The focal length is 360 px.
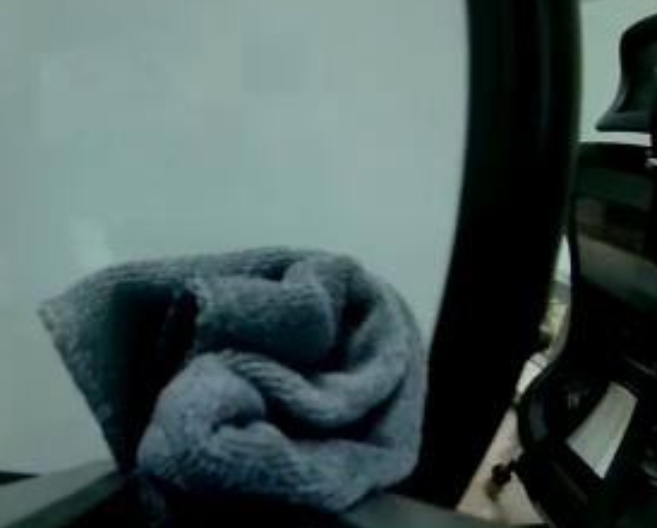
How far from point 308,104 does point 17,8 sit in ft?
1.076

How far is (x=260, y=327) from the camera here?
8.8 cm

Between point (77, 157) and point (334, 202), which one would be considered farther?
point (334, 202)

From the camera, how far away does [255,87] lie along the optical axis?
0.345 metres

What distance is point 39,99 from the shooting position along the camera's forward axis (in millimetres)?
267

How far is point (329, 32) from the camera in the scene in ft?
1.195

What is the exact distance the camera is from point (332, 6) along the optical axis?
361mm

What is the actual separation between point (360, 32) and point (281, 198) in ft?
0.661

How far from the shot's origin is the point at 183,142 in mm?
328

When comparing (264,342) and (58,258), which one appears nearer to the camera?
(264,342)

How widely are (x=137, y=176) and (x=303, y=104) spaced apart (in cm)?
18.3

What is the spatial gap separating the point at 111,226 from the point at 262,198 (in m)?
0.158

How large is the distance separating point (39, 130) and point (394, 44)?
0.390 meters

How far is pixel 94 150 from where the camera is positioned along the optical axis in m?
0.297

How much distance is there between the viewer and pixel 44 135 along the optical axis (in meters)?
0.275

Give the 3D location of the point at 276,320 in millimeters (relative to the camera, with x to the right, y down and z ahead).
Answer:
(-12, 14, 90)

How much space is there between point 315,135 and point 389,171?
0.091 metres

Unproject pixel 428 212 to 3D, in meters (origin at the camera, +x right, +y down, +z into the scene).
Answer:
(0.114, -0.058, 0.437)

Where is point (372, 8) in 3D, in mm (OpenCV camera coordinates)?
(67, -276, 378)

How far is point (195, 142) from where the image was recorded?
0.333 m
